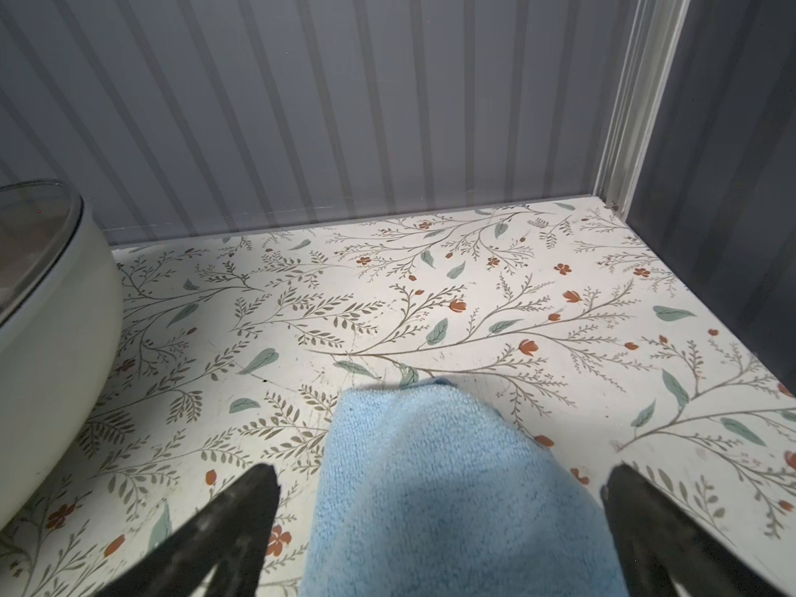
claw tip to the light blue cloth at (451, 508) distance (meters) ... 0.055
